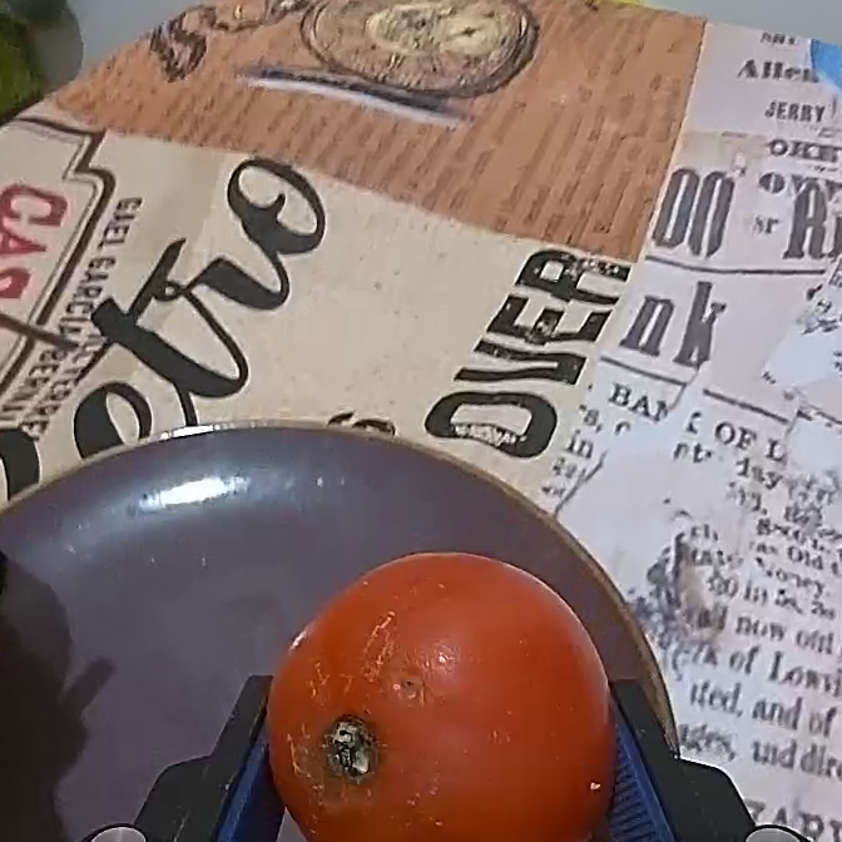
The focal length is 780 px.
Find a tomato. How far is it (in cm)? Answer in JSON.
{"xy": [442, 708], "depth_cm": 8.8}
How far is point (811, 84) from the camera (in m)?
0.324
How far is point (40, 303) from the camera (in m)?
0.294
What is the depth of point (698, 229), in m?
0.300
